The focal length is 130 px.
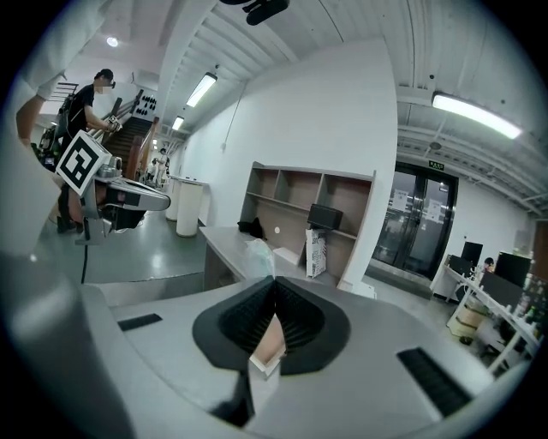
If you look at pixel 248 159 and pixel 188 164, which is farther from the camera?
pixel 188 164

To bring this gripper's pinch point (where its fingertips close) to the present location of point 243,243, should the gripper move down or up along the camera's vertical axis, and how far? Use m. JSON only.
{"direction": "down", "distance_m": 0.154}

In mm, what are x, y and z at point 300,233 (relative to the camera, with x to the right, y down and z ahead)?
(172, 133, 888)

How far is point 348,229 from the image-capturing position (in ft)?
2.285

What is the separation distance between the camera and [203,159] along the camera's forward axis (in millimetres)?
2306

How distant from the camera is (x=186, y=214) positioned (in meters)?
1.506

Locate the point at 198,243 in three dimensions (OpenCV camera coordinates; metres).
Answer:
(-1.008, 0.367, 1.494)

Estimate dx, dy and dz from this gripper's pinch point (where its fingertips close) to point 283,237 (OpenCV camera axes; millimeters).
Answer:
(64, 126, 870)

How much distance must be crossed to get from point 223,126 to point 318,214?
2.249m

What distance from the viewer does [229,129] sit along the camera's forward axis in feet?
5.644

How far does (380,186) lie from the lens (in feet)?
1.956

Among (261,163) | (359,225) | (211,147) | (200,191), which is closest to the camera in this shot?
(359,225)

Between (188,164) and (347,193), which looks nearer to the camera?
(347,193)

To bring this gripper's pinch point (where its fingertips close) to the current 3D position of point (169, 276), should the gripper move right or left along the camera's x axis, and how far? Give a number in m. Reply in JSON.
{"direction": "left", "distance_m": 0.846}

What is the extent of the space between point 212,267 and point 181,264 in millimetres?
346

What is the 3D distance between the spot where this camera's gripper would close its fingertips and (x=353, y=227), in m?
0.725

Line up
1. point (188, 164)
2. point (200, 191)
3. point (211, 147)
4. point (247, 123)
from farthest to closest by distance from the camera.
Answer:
point (188, 164)
point (211, 147)
point (200, 191)
point (247, 123)

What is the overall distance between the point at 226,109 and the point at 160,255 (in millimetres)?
2544

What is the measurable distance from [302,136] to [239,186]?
847mm

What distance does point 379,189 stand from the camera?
1.965 feet

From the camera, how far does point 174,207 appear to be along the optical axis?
1.840 m

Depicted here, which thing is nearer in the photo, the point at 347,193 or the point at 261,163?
the point at 347,193

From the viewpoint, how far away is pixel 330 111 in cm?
77.0

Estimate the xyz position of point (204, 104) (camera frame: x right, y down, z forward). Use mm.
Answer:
(-1822, -2785, 2400)

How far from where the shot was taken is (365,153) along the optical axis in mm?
645

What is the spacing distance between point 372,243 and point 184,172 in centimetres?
464.6

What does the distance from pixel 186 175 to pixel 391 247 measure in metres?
5.874
